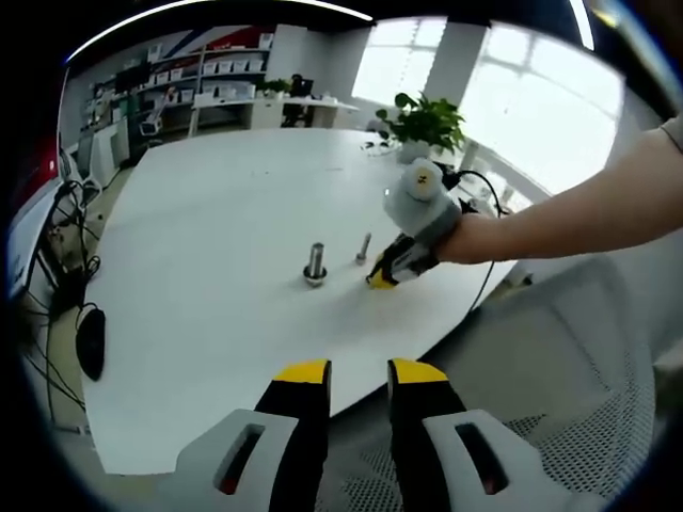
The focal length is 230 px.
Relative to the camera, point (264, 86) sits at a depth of 2509mm.
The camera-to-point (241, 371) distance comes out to 219mm.
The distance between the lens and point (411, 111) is 840mm.
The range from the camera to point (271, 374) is 227mm.
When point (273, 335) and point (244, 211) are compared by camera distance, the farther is point (244, 211).
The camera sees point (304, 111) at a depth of 3178mm.
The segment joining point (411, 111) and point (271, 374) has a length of 1072mm.
